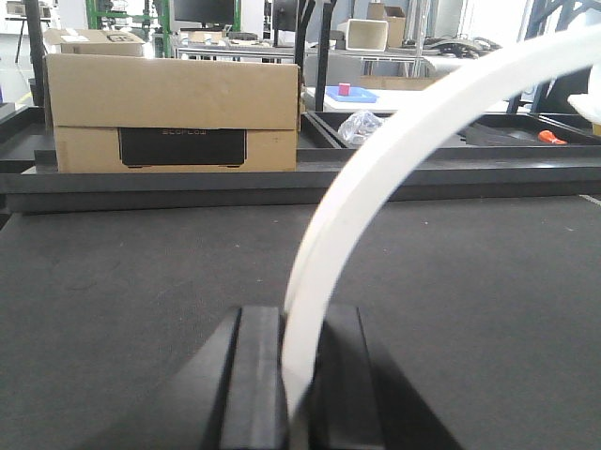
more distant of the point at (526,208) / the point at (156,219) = the point at (526,208)
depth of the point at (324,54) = 189 cm
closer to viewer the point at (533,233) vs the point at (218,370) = the point at (218,370)
